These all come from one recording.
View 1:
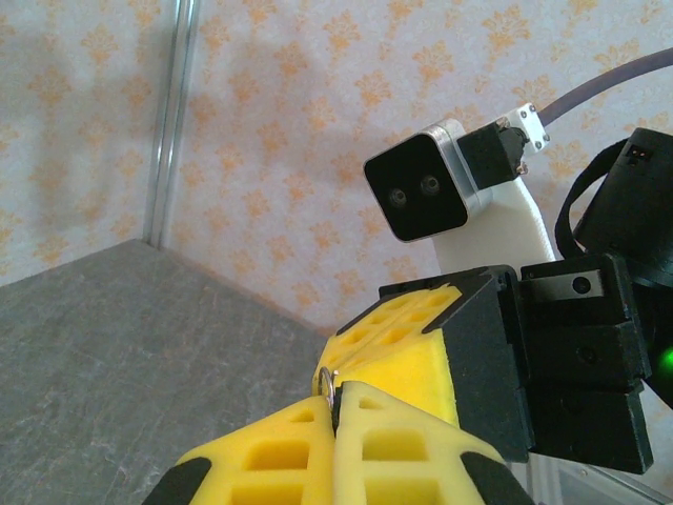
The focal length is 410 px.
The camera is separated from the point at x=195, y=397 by 529 millimetres.
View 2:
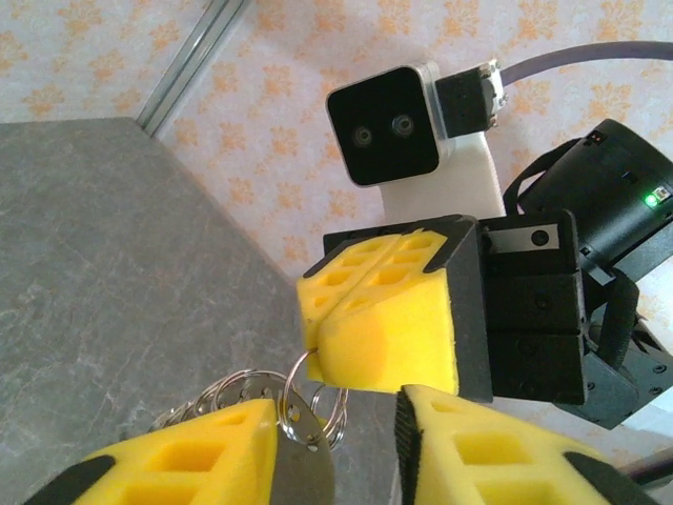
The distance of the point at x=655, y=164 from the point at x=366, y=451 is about 538 millimetres.
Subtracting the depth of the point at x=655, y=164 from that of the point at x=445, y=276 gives -73 millimetres.
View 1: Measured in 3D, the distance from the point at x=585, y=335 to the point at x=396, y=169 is 94 millimetres.
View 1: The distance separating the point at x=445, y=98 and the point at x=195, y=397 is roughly 528 millimetres.
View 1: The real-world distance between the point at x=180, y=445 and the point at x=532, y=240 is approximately 452 millimetres.
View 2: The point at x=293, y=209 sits 724 millimetres from the camera.
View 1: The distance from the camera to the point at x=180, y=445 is 468 millimetres.
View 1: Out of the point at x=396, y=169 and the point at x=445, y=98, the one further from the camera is the point at x=445, y=98.
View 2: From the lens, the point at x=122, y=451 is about 66 millimetres away.
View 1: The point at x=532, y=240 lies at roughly 167 millimetres from the camera.
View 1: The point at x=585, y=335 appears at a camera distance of 135 millimetres.
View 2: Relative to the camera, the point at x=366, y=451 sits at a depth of 598 millimetres.
